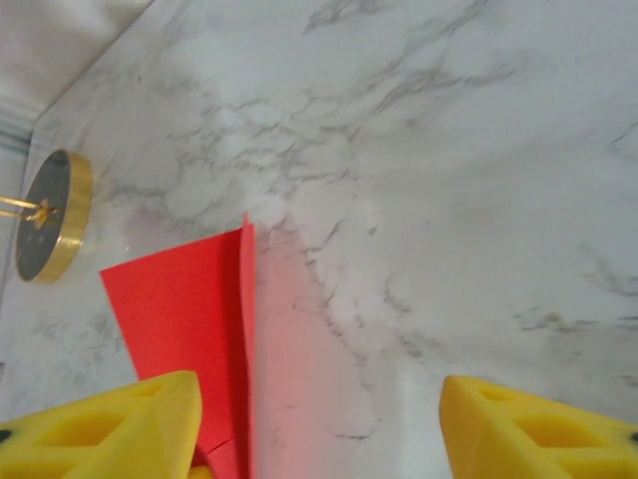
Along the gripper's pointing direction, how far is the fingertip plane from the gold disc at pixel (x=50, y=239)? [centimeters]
Approx. 29.8 cm.

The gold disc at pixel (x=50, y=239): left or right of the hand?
Easy: left.

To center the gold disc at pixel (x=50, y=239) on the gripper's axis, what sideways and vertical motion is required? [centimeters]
It's 28.4 cm to the left and 9.4 cm down in the gripper's frame.

